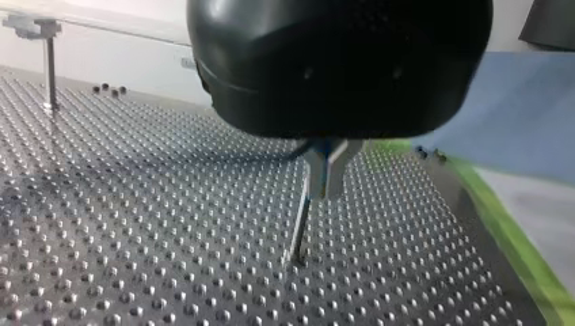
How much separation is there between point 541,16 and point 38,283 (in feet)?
4.408

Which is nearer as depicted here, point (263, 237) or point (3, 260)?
point (3, 260)

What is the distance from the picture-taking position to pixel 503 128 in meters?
0.891

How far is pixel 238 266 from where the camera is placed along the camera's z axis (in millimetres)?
303

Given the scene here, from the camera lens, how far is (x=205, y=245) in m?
0.322

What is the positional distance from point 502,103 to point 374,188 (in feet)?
2.007

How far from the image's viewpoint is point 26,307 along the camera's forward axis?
0.764 ft

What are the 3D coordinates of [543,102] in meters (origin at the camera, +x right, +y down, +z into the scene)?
(0.566, -0.165, 0.932)

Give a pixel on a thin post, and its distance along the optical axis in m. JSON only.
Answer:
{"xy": [300, 230], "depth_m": 0.317}

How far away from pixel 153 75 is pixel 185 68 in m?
0.089

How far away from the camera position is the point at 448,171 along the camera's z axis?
603 millimetres

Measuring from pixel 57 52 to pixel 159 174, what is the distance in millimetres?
917

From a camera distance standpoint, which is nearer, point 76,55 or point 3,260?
point 3,260

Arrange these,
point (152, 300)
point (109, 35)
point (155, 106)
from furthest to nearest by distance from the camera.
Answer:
point (109, 35), point (155, 106), point (152, 300)

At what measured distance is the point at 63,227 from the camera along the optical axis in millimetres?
309

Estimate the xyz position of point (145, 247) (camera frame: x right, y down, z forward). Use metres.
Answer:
(-0.108, 0.053, 0.305)

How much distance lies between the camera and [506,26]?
1.219m

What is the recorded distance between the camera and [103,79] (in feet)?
3.737
